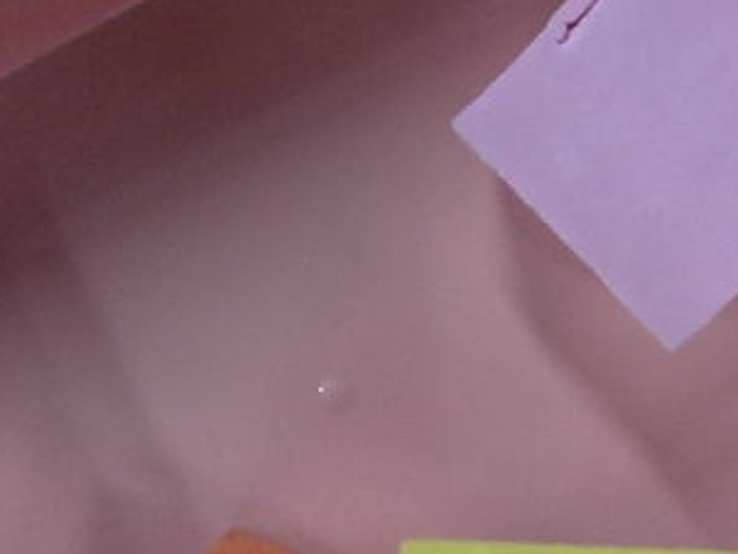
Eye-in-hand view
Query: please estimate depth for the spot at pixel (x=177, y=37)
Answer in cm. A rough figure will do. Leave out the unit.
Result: 29
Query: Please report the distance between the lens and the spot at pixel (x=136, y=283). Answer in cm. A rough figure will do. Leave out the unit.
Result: 30
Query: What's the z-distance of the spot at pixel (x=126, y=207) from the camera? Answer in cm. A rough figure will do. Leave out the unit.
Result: 30
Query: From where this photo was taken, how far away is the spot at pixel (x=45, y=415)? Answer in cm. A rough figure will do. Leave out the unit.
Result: 31
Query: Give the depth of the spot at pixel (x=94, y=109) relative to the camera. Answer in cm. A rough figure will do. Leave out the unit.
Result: 30
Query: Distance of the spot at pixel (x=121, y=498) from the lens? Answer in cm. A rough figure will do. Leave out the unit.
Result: 31
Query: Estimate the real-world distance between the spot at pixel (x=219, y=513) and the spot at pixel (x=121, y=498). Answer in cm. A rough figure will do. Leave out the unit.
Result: 3
